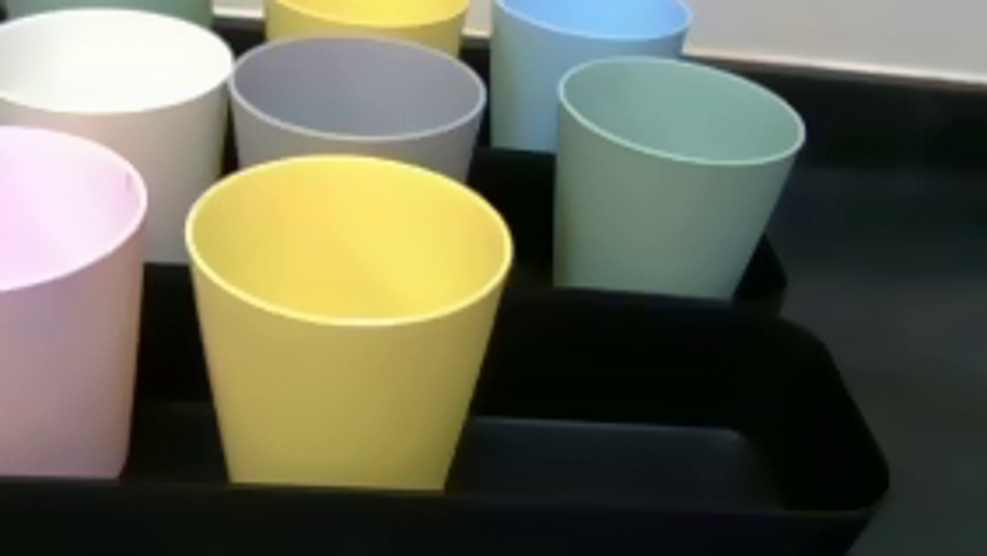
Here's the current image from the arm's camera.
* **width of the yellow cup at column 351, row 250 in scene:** 63 millimeters
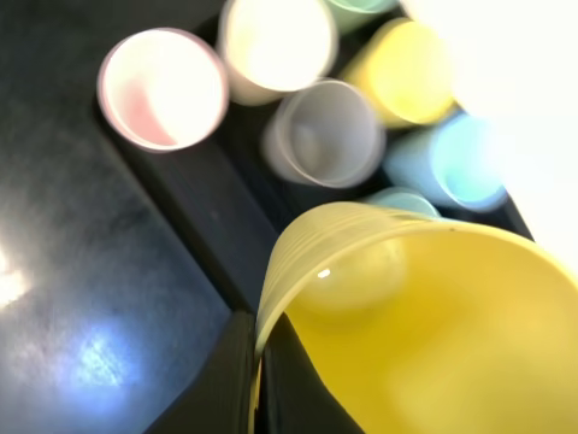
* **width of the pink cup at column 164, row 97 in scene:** 77 millimeters
